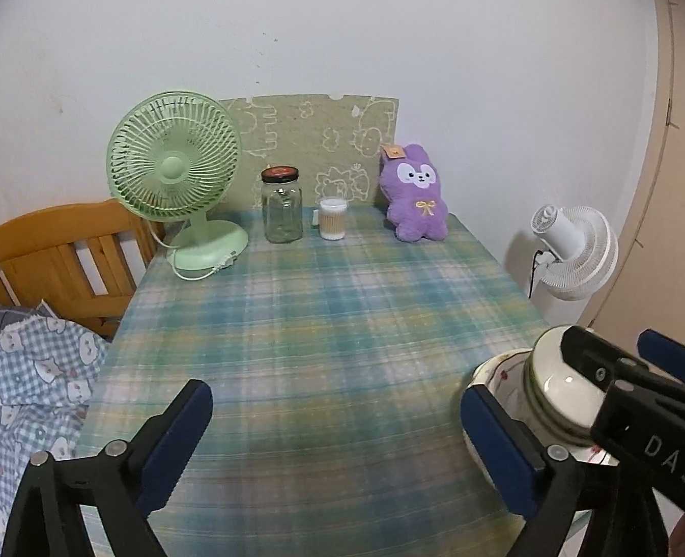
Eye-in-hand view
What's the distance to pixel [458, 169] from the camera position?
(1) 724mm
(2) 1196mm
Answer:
1
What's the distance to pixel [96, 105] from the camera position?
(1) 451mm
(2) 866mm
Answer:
1
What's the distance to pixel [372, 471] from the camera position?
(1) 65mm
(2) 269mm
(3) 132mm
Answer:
2
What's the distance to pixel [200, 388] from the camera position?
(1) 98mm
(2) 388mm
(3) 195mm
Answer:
1
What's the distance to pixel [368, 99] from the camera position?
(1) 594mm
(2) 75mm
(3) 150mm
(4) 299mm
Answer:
1
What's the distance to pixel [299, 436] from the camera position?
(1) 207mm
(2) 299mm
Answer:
2
